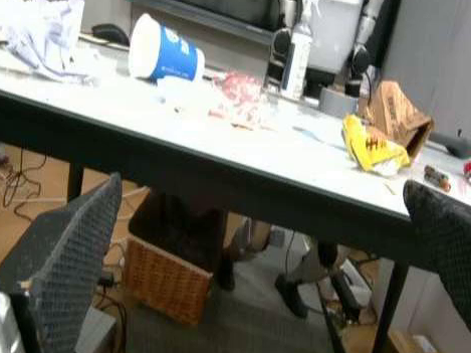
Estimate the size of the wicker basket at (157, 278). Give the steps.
Actual size: about 29.4 cm
Opposite edges: (125, 263), (204, 301)
Apparent size = sqrt((204 - 125)^2 + (301 - 263)^2) = 88 px
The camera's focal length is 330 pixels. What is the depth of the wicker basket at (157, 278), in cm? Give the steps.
Distance = focal length * actual size / apparent size = 330 * 29.4 / 88 = 110.2 cm
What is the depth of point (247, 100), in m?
0.480
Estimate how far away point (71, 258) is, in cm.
8.4
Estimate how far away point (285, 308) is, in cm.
138.3
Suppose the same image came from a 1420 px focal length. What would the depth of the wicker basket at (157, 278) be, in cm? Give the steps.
Distance = focal length * actual size / apparent size = 1420 * 29.4 / 88 = 474.4 cm
